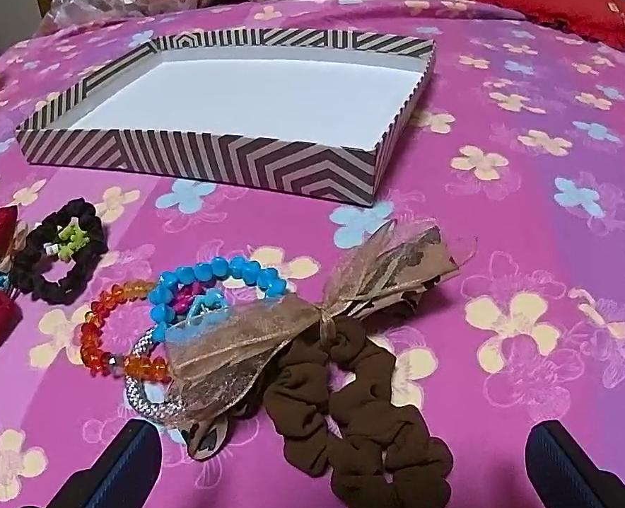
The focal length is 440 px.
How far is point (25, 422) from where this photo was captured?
159mm

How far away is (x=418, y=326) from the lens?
183 mm

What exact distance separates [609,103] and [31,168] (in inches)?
22.42

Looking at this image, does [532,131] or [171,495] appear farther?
[532,131]

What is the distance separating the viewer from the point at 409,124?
1.038 ft

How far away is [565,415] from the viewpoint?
144 millimetres

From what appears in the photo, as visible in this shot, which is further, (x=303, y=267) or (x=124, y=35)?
(x=124, y=35)

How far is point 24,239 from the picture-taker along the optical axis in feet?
0.772

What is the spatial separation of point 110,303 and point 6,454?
3.66 inches

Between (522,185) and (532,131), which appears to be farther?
(532,131)

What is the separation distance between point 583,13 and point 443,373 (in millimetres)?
740

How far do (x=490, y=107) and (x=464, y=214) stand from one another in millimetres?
161

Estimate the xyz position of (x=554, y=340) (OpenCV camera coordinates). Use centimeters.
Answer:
(10.8, 3.7, 17.0)

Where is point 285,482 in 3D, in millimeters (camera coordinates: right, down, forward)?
(-10, 80, 138)

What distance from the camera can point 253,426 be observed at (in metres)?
0.155

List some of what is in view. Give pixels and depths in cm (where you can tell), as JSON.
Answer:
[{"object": "orange bead bracelet", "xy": [107, 329]}, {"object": "striped shallow box", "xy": [206, 152], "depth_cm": 25.5}, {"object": "silver bracelet", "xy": [140, 402]}, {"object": "black scrunchie", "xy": [64, 251], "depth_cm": 23.5}, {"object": "gauzy tan bow", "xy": [305, 322], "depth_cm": 15.3}, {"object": "blue bead bracelet", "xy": [213, 279]}]

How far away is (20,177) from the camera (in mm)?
328

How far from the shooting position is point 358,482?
0.405 feet
